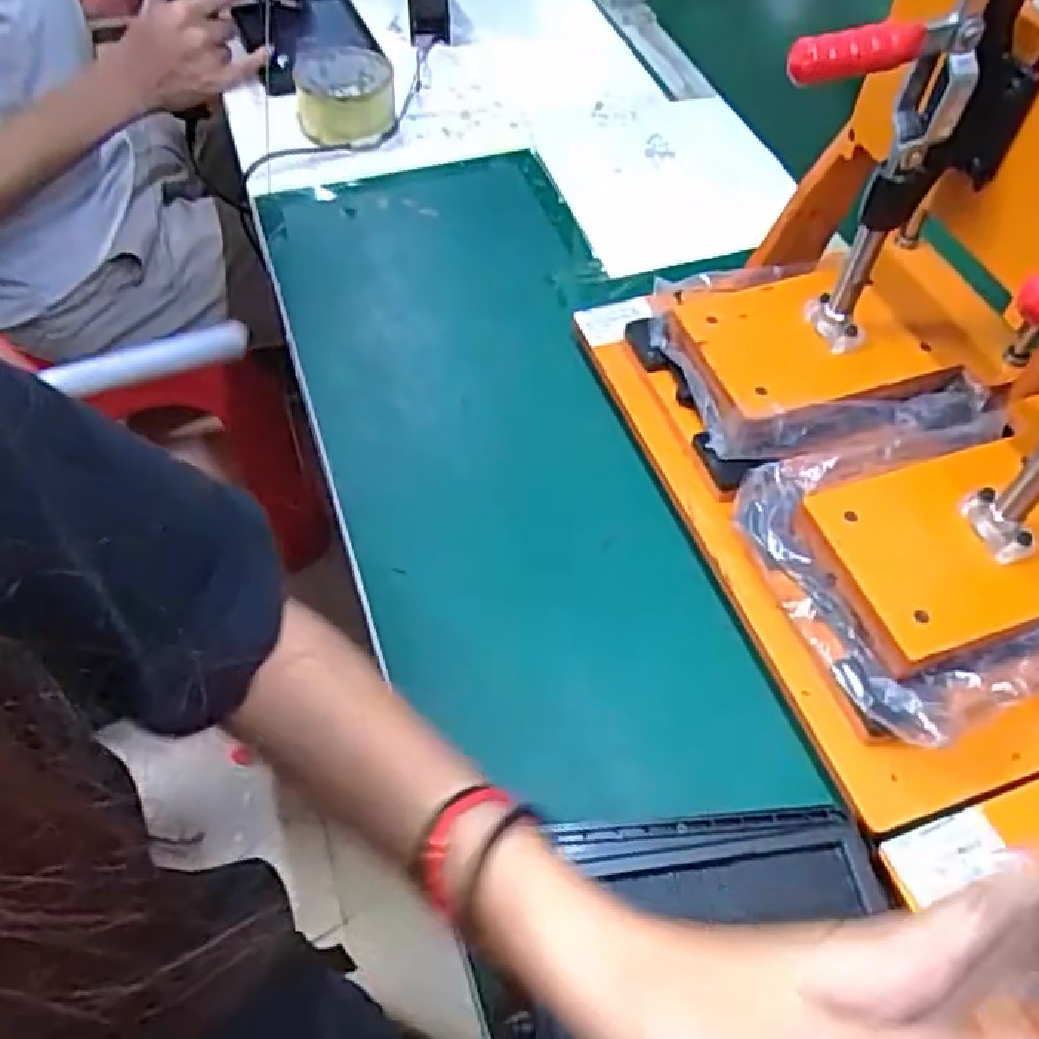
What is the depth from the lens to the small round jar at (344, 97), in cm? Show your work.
Opposite edges: (295, 96), (395, 96)
Physical size across the line of sight ≈ 8.8 cm
Size in pixels = 395 - 295 = 100 px
Focal length ≈ 900 px
Distance = focal length × physical size / size in pixels = 900 × 8.8 / 100 = 79.2 cm
